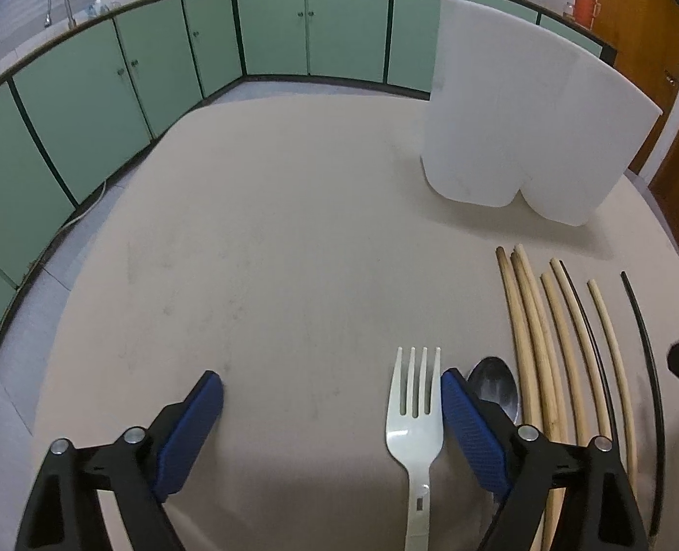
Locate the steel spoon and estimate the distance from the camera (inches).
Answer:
[496, 391], 4.1 inches
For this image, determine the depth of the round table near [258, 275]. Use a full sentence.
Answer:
The round table near [258, 275] appears at a camera distance of 5.6 inches.
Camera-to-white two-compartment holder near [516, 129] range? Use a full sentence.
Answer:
The range from the camera to the white two-compartment holder near [516, 129] is 5.0 inches.
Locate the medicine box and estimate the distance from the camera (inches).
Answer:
I can't answer that: there isn't a medicine box in the photo.
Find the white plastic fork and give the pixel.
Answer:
[412, 426]
